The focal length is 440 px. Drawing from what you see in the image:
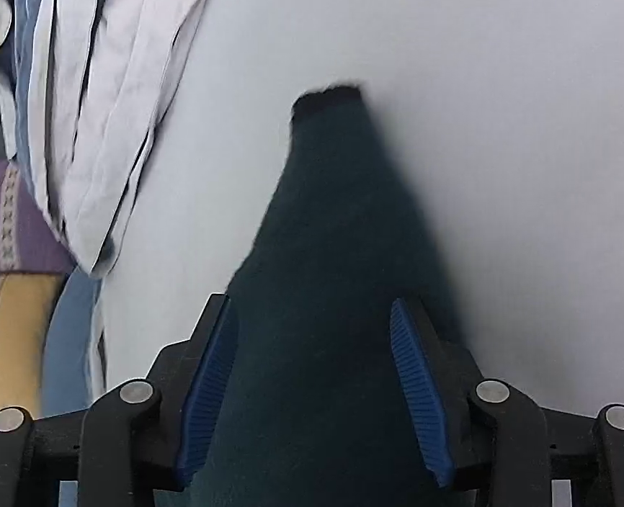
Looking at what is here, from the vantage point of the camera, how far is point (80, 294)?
0.94 m

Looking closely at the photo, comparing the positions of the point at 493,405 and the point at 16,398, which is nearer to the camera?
the point at 493,405

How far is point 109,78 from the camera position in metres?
0.52

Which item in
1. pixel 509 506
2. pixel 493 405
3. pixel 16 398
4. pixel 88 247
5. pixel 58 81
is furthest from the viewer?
pixel 16 398

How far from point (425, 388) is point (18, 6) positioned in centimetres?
72.2

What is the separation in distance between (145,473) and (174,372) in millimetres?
25

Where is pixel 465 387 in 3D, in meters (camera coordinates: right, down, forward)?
(0.031, 0.028, 0.084)

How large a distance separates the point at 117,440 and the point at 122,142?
0.60 metres

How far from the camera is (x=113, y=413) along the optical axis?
0.07 meters

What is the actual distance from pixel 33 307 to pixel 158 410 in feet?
4.30

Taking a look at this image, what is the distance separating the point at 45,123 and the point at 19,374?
0.79 m

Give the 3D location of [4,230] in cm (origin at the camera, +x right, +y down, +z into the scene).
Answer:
(-93.3, -4.2, 112.8)

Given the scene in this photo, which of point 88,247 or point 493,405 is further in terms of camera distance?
point 88,247

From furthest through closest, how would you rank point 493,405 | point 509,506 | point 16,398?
point 16,398, point 493,405, point 509,506

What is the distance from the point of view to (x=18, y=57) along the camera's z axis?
54.8cm

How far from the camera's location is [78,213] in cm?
71.2

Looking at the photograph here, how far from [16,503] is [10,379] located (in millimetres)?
1291

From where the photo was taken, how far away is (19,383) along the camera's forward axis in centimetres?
102.0

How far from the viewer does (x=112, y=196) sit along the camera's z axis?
66.2 centimetres

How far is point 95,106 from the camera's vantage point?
1.827 feet

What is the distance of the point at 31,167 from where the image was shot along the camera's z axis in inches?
26.44

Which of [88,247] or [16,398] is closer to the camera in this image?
[88,247]

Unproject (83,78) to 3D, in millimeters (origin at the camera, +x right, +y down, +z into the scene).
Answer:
(-330, -241, 544)
